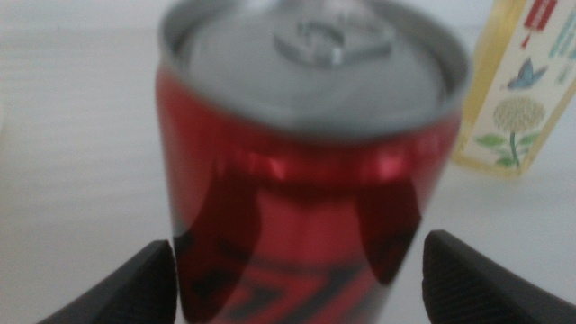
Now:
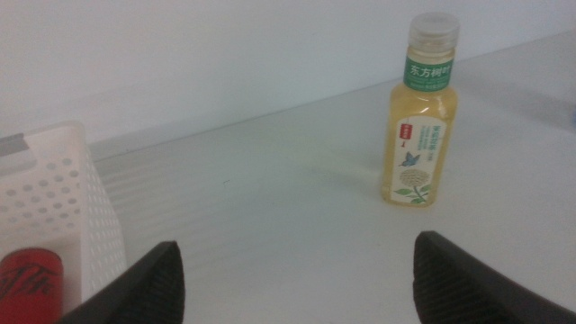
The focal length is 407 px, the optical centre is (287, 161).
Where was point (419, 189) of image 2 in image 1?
[519, 139]
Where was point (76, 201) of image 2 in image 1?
out of view
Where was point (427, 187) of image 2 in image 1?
[533, 138]
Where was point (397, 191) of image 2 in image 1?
[480, 138]
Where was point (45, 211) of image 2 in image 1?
out of view
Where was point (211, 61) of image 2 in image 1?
out of view
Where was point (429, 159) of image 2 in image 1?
[560, 80]
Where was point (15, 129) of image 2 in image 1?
out of view
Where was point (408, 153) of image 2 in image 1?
[527, 62]
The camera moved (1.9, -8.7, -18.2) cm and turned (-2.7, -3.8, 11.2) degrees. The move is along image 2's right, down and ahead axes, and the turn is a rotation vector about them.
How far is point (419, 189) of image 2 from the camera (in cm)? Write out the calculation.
Same point in image 1: (519, 139)
Lens distortion: small
Without the rotation = (519, 139) rotated by (2.7, 3.8, -11.2) degrees = (547, 69)
Shift in x = 547 - 419 = 128 px
Pixels from centre = 547 - 287 = 260 px
Depth = (focal length × move right - pixels from centre × move ahead) / shift = (407 × 1.9 - 260 × (-18.2)) / 128 = (773.3 - (-4732)) / 128 = 5505.3 / 128 = 43.0 cm
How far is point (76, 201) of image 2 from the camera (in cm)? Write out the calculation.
Same point in image 1: out of view, so can't triangulate
Depth ≈ 43.7 cm
